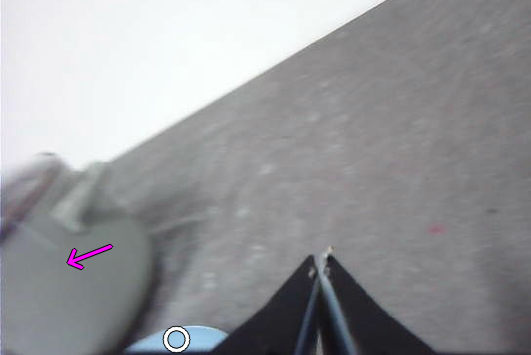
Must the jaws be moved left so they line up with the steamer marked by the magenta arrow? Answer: Yes
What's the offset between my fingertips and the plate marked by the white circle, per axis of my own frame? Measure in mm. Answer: 103 to the left, then 148 down, then 140 forward
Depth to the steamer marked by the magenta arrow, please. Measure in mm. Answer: 337
